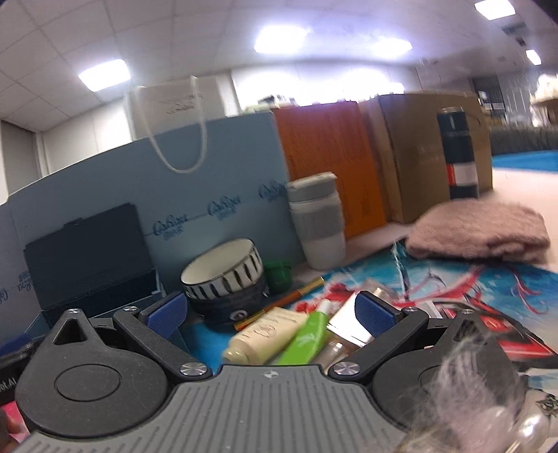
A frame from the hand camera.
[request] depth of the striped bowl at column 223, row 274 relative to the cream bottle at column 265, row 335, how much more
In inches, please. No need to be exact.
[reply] 2
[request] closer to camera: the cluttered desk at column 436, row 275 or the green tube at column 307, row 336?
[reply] green tube
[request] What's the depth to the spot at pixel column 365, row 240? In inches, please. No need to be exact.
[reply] 19
